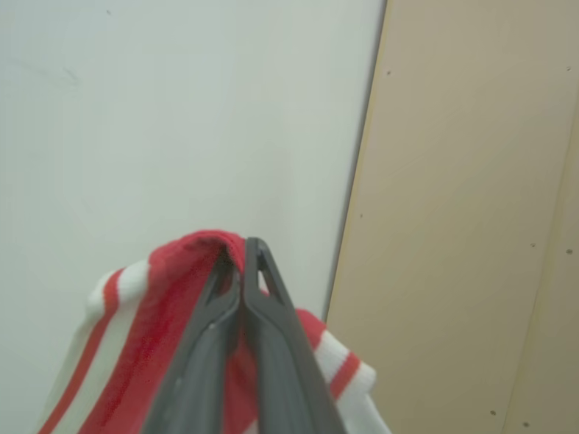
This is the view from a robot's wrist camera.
Question: The spot at 4,290 and the spot at 177,20: which is further from the camera?
Answer: The spot at 177,20

Question: What depth does the camera see the spot at 468,252 at?
Answer: 76.9 cm

Question: What is the distance between the camera and the spot at 445,154?
Answer: 80.4 cm

Question: what's the real distance the spot at 564,376 to the spot at 468,252
Answer: 27.1 cm

Question: Let me know the depth of the spot at 493,276.
Answer: 74.6 cm

Question: Estimate the distance between the camera and the spot at 271,37.
Answer: 69.4 cm

Question: depth from camera for the spot at 564,376
Answer: 67.8 cm

